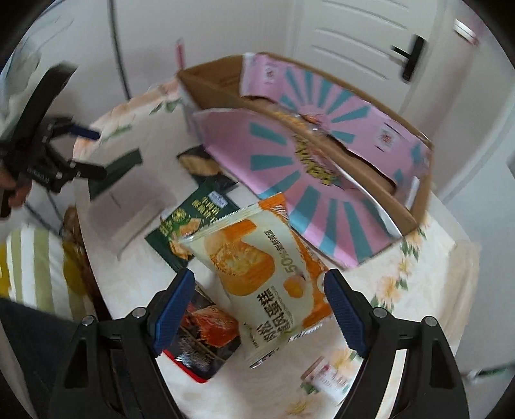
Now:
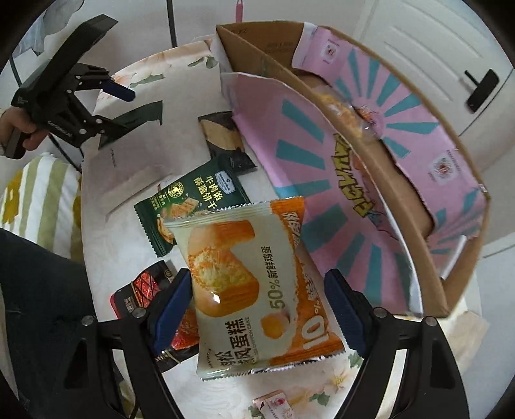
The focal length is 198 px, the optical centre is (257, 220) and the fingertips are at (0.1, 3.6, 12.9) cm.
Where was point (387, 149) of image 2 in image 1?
[337, 140]
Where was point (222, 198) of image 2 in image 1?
[219, 212]
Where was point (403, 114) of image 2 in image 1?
[342, 107]
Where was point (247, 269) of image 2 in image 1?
[259, 249]
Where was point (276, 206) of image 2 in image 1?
[264, 205]
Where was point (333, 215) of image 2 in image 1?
[309, 195]
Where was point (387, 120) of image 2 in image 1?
[330, 116]
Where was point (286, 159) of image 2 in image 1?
[261, 168]
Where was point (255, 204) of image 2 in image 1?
[247, 207]
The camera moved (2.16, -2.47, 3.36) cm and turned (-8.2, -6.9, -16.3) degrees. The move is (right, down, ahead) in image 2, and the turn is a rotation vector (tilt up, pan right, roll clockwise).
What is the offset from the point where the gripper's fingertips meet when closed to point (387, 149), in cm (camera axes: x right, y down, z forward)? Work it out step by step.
In image 1: (337, 140)
Lens distortion: too large to triangulate
Estimated depth ≈ 20.1 cm
Right of the camera ≈ 16.6 cm
Down from the camera ≈ -9.1 cm
From the fingertips = (right, down, depth) - fingertips = (16.6, -9.1, 20.1) - (0.1, 3.6, 12.9) = (16.5, -12.7, 7.2) cm
Between the fingers? no
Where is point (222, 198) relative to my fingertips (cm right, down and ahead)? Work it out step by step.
In image 1: (219, 212)
Lens distortion: small
Corrected for the turn = (219, 212) rotated by (8.2, 6.9, 16.3) degrees = (250, 177)
Shift in x = 250 - 222 = 28 px
Pixels from centre = 250 - 257 = -7 px
Depth = (focal length · move right - pixels from centre · move ahead) / shift = (198 · 2.16 - (-7) · 3.36) / 28 = (427.68 - (-23.52)) / 28 = 451.2 / 28 = 16.1 cm
Right of the camera ≈ -3.0 cm
Down from the camera ≈ -1.8 cm
From the fingertips = (right, down, depth) - fingertips = (-3.0, -1.8, 16.1) - (0.1, 3.6, 12.9) = (-3.1, -5.4, 3.2) cm
Between the fingers? no
